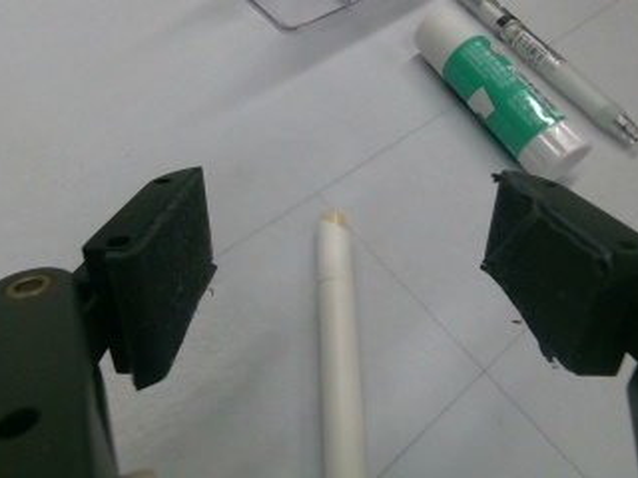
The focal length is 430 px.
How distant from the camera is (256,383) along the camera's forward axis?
14.2cm

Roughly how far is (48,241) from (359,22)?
18.7 centimetres

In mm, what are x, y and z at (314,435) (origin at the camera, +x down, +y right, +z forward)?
(62, -2, 136)

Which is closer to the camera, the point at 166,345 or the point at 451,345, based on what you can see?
the point at 166,345

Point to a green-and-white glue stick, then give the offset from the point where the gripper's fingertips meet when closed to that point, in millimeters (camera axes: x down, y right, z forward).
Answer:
(501,84), offset (-62, 73, 78)

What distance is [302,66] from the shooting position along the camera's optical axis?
21.6 cm

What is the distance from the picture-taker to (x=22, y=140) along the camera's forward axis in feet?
0.603

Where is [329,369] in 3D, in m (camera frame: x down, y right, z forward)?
(0.042, 0.004, 0.140)

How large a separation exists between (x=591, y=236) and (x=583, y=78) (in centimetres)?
17.3

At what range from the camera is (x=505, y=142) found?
0.617ft

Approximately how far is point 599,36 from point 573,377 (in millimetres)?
201

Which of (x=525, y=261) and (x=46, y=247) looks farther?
(x=46, y=247)

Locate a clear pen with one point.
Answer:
[557, 64]

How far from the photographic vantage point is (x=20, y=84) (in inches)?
7.84

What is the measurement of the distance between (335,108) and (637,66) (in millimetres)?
170

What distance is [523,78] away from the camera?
18.6 centimetres

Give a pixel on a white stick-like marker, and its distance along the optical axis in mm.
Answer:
(339, 337), 144 mm

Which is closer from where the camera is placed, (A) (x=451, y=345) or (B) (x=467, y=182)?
(A) (x=451, y=345)

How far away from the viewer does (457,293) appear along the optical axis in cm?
16.1

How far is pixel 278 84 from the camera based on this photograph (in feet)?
0.686
